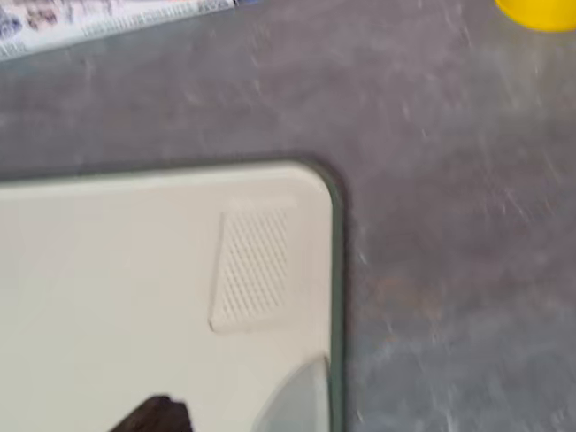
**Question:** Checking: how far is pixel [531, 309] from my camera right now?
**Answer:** 33.9 centimetres

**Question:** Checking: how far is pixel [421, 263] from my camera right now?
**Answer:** 36.6 centimetres

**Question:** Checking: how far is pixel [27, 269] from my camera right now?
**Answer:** 41.1 centimetres

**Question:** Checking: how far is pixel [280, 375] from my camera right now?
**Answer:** 35.1 centimetres

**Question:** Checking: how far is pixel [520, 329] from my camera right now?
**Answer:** 33.6 centimetres

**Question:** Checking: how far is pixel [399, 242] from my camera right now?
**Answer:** 37.6 centimetres

